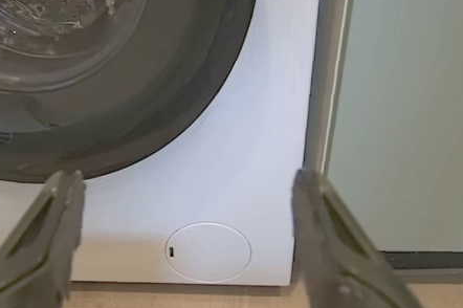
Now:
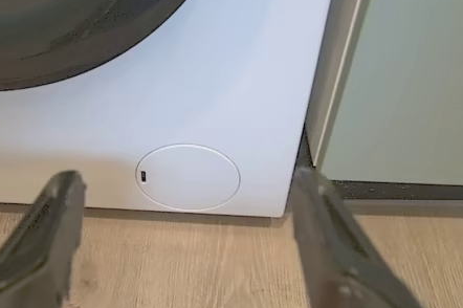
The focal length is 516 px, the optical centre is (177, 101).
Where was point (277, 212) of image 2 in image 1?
[284, 280]
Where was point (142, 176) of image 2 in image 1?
[171, 252]
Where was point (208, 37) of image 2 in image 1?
[218, 134]
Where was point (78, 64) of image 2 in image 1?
[123, 157]
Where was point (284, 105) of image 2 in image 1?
[280, 185]
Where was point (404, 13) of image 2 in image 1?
[364, 111]
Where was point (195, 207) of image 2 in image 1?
[214, 279]
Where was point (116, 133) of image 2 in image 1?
[149, 214]
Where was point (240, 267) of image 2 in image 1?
out of view
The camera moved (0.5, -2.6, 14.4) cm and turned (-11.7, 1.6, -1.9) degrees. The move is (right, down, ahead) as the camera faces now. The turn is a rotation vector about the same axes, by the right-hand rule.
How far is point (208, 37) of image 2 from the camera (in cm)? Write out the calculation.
Match in image 1: (218, 134)
Lens distortion: small
With the camera's turn undone = (218, 134) rotated by (11.7, -1.6, 1.9) degrees = (204, 29)
Parallax in y = 29 - 37 = -8 px, too small to triangulate
Depth by eye: about 42.6 cm
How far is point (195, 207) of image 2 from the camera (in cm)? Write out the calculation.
Match in image 1: (214, 279)
Lens distortion: small
With the camera's turn undone = (214, 279) rotated by (11.7, -1.6, 1.9) degrees = (194, 168)
Parallax in y = 168 - 207 = -39 px
Pixels from centre = 168 - 101 = 67 px
Depth = (focal length * move down - pixels from centre * move ahead) / parallax = (516 * (-2.6) - 67 * 14.4) / (-39) = (-1341.6 - 964.8) / (-39) = -2306.4 / (-39) = 59.1 cm
